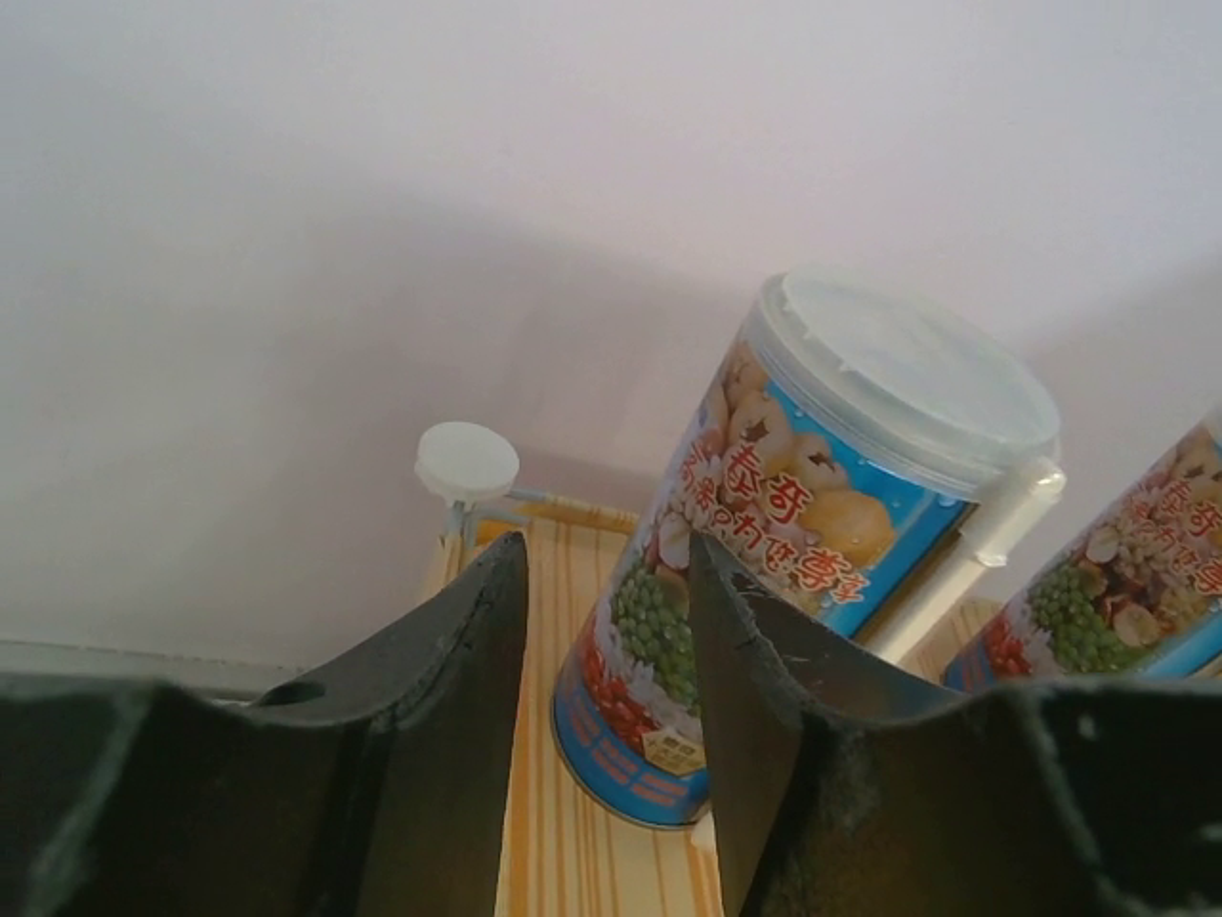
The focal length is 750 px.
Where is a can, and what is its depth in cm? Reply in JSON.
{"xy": [854, 421], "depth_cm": 12.7}
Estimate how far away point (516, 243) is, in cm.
33.1
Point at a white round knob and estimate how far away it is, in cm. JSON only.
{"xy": [468, 463], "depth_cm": 26.2}
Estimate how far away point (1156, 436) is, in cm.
47.5
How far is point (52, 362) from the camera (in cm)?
34.2
